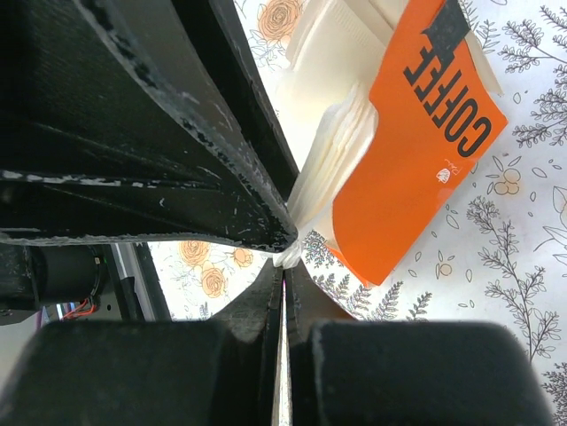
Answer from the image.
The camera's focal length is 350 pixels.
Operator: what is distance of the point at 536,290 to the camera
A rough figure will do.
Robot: 8 in
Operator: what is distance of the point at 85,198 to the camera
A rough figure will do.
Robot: 3 in
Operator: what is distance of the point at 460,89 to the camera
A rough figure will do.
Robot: 7 in
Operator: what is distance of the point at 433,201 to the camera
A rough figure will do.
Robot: 8 in
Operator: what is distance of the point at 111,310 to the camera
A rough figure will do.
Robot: 14 in
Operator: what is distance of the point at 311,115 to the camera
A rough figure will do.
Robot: 8 in
